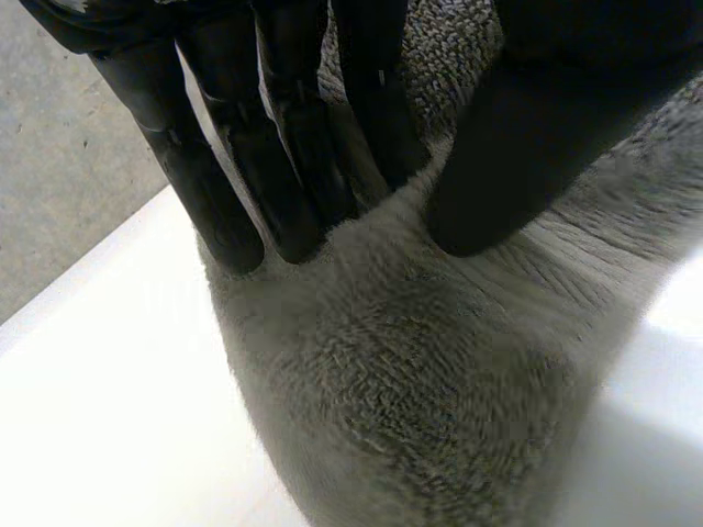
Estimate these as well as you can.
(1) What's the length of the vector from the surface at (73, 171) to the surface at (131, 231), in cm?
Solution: 11.8
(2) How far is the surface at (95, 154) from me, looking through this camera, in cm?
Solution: 54.2
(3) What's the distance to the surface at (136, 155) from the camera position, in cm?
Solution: 56.7
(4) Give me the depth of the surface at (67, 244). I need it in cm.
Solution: 54.7
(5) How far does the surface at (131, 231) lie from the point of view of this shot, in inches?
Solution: 20.0
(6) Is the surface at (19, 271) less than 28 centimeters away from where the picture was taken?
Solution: No
